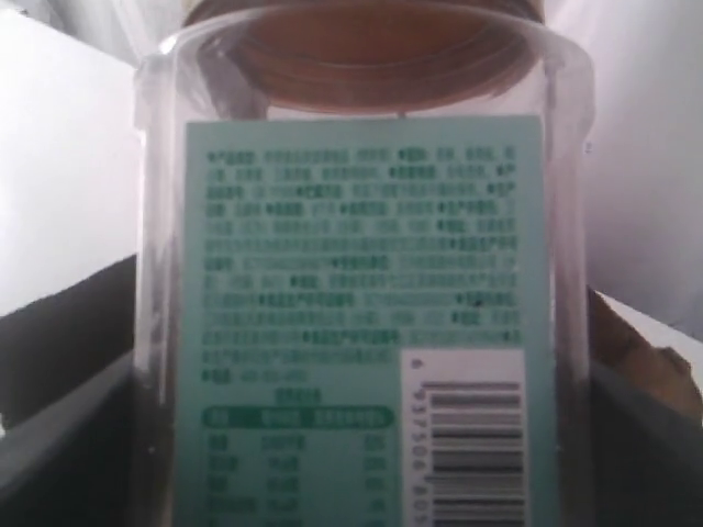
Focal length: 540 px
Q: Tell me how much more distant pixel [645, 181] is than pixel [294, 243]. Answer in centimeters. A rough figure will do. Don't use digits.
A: forty-four centimetres
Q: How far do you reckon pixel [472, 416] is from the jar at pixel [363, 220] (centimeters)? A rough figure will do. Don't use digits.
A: three centimetres
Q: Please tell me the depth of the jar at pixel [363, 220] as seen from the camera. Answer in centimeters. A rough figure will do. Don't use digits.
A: seven centimetres
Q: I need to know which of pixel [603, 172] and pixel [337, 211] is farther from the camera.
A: pixel [603, 172]
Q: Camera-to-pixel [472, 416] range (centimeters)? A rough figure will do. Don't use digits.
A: seven centimetres
